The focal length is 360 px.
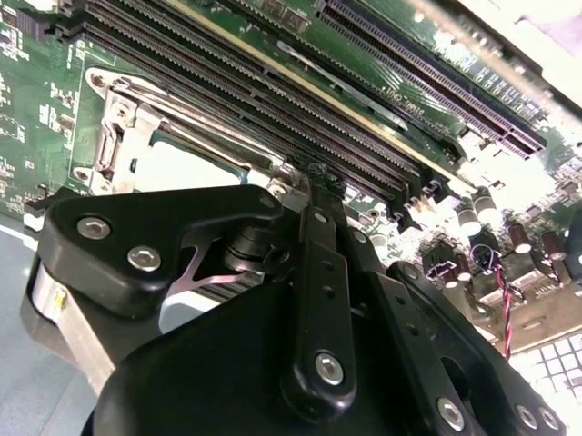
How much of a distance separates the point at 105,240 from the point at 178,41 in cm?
7.9

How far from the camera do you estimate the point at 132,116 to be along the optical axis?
5.48 inches

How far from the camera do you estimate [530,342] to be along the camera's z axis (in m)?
0.159

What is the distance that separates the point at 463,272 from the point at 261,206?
11.1 centimetres

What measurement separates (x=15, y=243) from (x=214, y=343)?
195 mm

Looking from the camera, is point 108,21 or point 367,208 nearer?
point 108,21

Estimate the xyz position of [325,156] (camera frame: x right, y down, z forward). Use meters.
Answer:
(0.014, -0.024, 0.144)

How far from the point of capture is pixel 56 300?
0.240ft

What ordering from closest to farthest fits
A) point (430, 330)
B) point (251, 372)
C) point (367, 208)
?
point (251, 372)
point (430, 330)
point (367, 208)

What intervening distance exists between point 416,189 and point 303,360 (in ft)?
0.326

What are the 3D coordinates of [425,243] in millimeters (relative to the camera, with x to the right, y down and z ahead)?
(66, 13, 174)

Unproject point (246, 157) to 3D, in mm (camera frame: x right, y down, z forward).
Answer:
(-18, -24, 150)

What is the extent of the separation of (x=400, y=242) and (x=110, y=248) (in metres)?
0.138

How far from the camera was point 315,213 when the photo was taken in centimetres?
12.3

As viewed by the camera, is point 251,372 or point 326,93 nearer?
point 251,372

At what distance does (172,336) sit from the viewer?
0.063 metres

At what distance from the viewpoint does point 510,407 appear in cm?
7.6

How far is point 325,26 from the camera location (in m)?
0.113

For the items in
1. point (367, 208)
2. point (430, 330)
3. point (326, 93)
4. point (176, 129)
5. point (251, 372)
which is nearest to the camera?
point (251, 372)

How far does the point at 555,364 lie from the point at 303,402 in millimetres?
145

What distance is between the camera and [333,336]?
0.070 meters

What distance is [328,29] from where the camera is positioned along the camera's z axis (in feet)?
0.373
